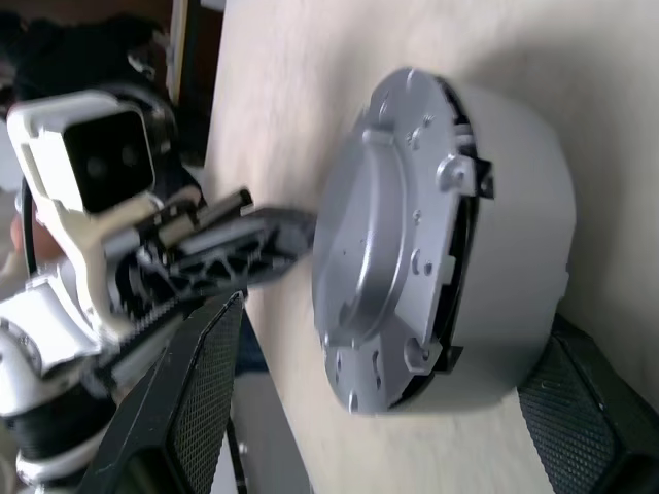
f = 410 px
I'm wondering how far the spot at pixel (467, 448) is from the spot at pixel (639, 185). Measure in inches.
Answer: 3
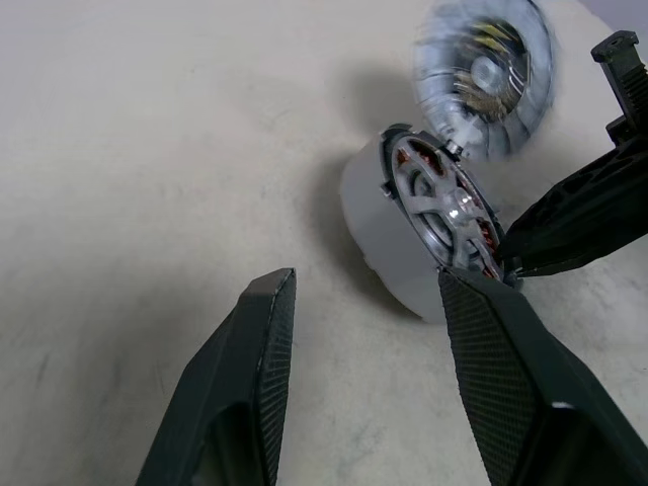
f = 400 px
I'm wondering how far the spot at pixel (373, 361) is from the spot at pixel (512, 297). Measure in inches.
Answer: 4
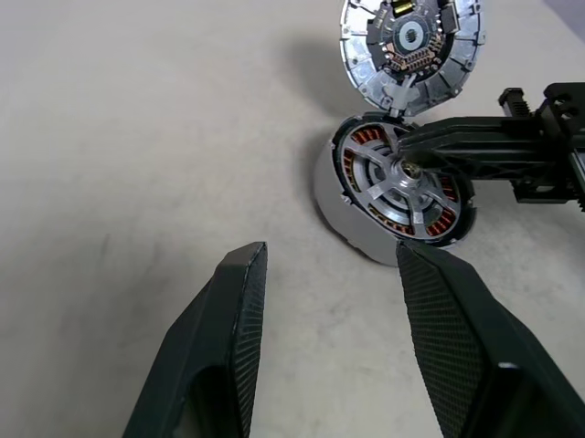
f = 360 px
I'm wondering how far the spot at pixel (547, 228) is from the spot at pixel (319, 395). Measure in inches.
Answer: 8
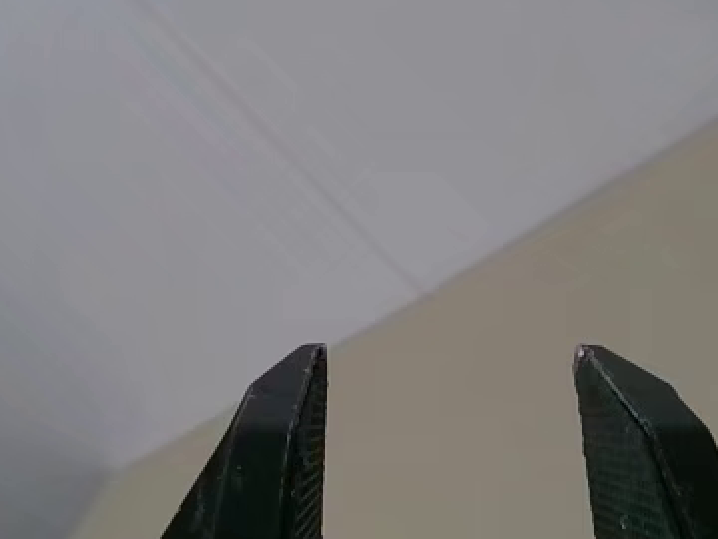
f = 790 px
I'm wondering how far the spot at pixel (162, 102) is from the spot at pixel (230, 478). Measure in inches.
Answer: 24
